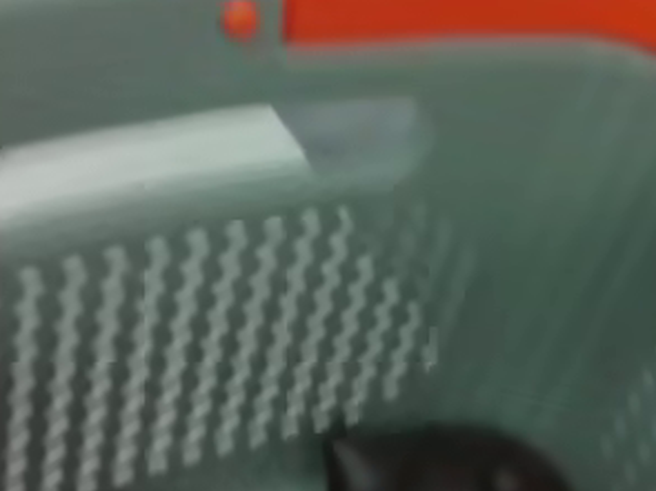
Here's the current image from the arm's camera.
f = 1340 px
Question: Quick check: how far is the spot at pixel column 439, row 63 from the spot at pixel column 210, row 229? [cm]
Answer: I get 6.9 cm.

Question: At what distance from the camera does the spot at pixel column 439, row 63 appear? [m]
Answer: 0.322 m.

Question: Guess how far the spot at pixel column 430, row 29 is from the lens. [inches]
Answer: Estimated at 12.4 in.

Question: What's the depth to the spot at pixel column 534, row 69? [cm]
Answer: Roughly 33.4 cm.

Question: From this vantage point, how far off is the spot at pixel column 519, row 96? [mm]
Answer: 338 mm or so.

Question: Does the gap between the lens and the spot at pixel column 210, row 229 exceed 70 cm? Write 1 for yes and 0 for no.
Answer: 0

